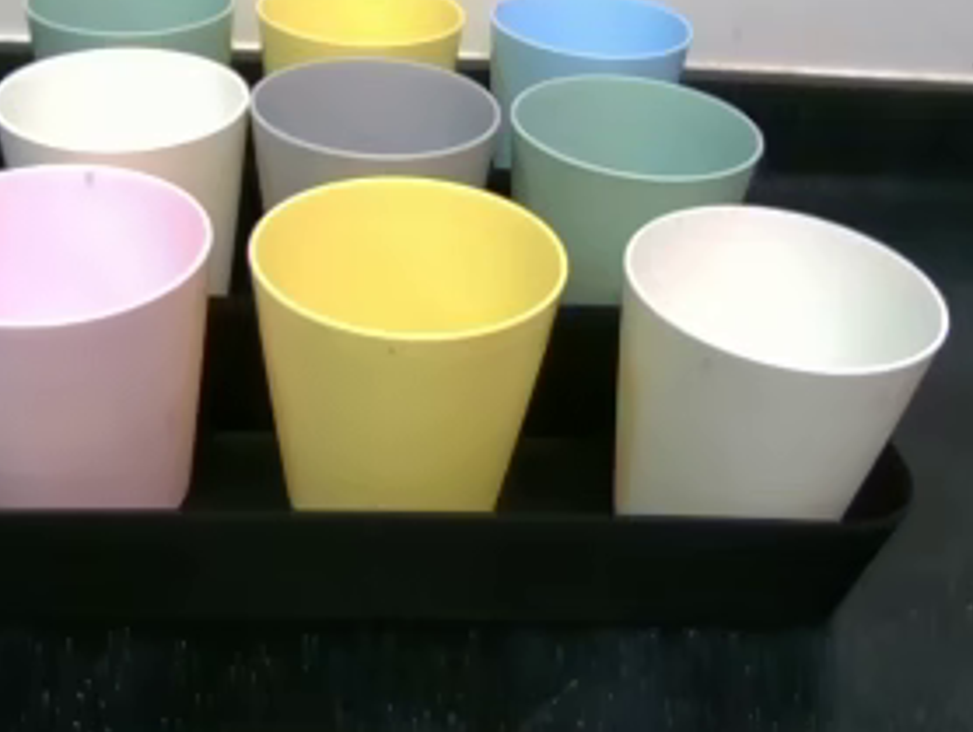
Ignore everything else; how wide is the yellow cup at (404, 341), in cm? 6.6 centimeters.
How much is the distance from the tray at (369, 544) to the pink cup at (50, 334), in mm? 88 millimeters.
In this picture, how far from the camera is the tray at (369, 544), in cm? 26.7 centimeters.
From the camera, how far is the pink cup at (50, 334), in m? 0.236 meters.
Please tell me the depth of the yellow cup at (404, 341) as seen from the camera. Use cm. 24.3 centimeters.
